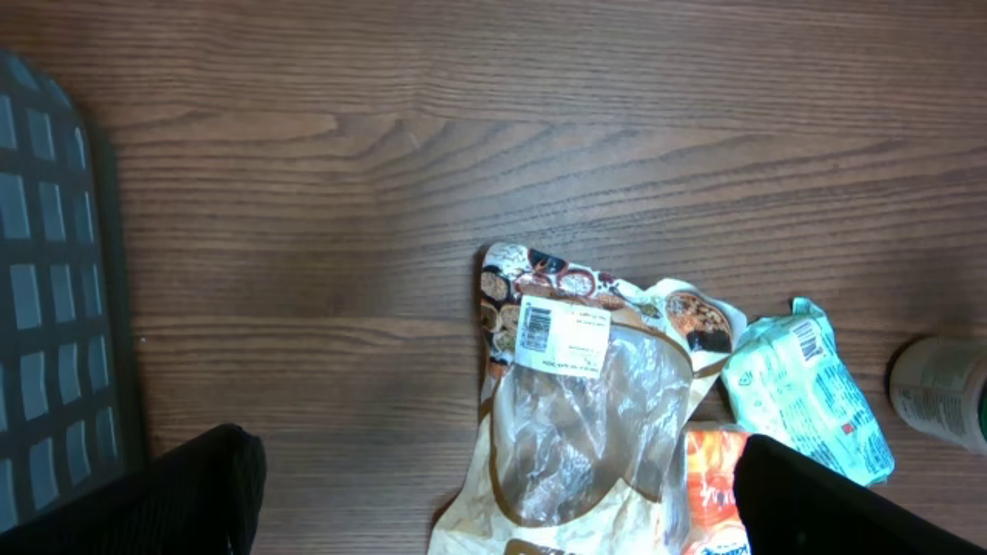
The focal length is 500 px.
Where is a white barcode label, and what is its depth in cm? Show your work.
Position in the image: (563, 330)
Endpoints: (518, 330), (606, 346)
Size in the image = √((606 − 518)² + (346 − 330)²) = 89 px
True size ≈ 4.8 cm
Depth = focal length × true size / size in the image = 500 × 4.8 / 89 = 27.0 cm
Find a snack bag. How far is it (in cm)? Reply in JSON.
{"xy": [602, 346], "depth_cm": 27.0}
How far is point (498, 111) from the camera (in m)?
0.31
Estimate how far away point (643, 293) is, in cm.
27.7
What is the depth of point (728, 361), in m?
0.31
